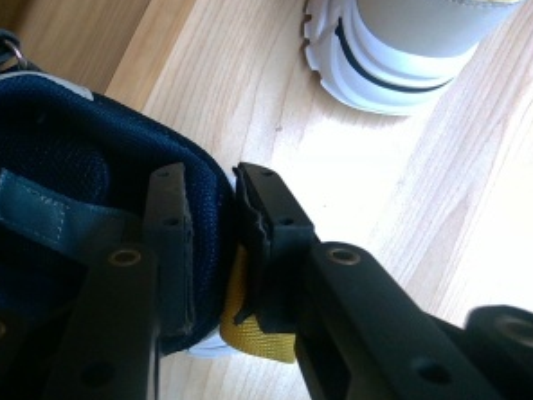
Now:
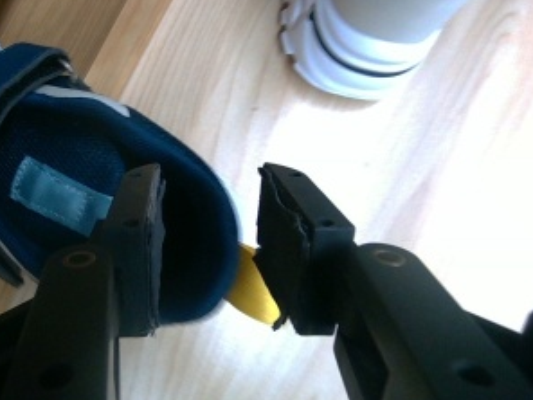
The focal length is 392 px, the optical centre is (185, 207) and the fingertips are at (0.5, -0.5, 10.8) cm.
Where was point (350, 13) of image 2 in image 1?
[380, 27]
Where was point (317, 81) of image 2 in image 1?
[345, 98]
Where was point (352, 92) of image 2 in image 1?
[381, 108]
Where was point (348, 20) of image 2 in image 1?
[378, 34]
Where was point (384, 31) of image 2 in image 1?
[416, 45]
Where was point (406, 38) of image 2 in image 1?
[442, 52]
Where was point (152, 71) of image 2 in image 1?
[168, 93]
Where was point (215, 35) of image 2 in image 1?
[233, 52]
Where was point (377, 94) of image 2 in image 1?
[409, 110]
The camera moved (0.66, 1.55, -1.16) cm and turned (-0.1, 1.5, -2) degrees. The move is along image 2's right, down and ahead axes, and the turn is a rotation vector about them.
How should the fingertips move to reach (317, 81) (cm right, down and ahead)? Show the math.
Match in image 1: (345, 98)
Lens distortion: small
Without the rotation = (345, 98) rotated by (0.1, -1.5, 2) degrees = (337, 104)
Parallax in y = 104 - 81 = 23 px
Pixels from centre = 104 - 207 = -103 px
Depth = (focal length · move down - pixels from centre · move ahead) / parallax = (392 · 1.55 - (-103) · (-1.16)) / 23 = (607.6 - 119.48) / 23 = 488.12 / 23 = 21.2 cm
Right of the camera = (x - centre x) · depth / focal length = (317 - 185) · 21.2 / 392 = 7.1 cm
Down from the camera = (y - centre y) · depth / focal length = (81 - 207) · 21.2 / 392 = -6.8 cm
Offset = (right, down, depth) - fingertips = (7.1, -6.8, 21.2) - (0.5, -0.5, 10.8) = (6.6, -6.3, 10.4) cm
Is that point where the fingertips would close? no
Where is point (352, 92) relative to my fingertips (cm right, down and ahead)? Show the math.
Match in image 1: (381, 108)
Lens distortion: small
Without the rotation = (381, 108) rotated by (0.1, -1.5, 2) degrees = (372, 115)
Parallax in y = 115 - 92 = 23 px
Pixels from centre = 115 - 207 = -92 px
Depth = (focal length · move down - pixels from centre · move ahead) / parallax = (392 · 1.55 - (-92) · (-1.16)) / 23 = (607.6 - 106.72) / 23 = 500.88 / 23 = 21.8 cm
Right of the camera = (x - centre x) · depth / focal length = (352 - 185) · 21.8 / 392 = 9.3 cm
Down from the camera = (y - centre y) · depth / focal length = (92 - 207) · 21.8 / 392 = -6.4 cm
Offset = (right, down, depth) - fingertips = (9.3, -6.4, 21.8) - (0.5, -0.5, 10.8) = (8.8, -5.9, 11.0) cm
Is that point where the fingertips would close? no
